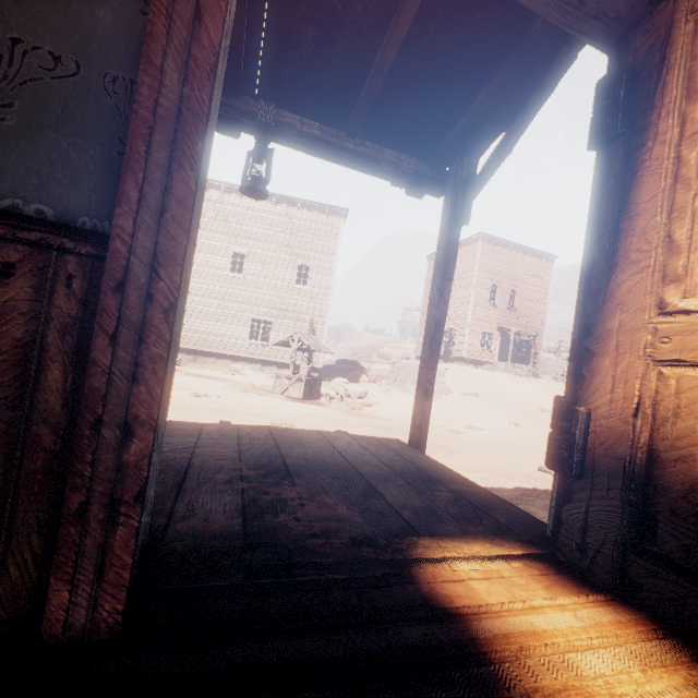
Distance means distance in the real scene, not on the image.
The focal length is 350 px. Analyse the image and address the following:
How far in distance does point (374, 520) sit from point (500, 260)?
31.5m

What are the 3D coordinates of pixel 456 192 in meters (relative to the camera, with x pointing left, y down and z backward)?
(-0.96, -1.39, -3.11)

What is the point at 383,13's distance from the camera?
7.55 ft

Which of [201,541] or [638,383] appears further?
[638,383]

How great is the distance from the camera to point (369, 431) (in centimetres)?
827

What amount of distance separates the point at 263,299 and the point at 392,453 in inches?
792

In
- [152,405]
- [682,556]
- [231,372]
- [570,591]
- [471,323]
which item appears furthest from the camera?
[471,323]

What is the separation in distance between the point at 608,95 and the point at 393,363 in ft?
87.6

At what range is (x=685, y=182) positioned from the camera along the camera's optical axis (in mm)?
1169

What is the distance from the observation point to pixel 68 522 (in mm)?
704

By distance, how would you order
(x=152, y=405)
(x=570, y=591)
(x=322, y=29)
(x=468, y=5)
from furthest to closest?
(x=322, y=29), (x=468, y=5), (x=570, y=591), (x=152, y=405)

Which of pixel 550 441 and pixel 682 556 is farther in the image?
pixel 550 441

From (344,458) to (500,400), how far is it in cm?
1590

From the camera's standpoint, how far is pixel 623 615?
1055mm

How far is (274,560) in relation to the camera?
103 cm

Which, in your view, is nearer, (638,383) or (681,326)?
(681,326)

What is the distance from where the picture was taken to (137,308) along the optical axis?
735 mm

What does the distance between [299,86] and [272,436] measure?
280 cm

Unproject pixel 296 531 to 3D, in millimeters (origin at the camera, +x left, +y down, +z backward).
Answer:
(195, 673, -1286)

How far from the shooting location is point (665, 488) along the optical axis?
1.09 m

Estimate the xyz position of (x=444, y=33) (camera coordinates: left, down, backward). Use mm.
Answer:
(-652, -2157, -2385)

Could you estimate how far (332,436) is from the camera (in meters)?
2.90

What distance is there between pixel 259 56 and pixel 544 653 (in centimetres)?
360
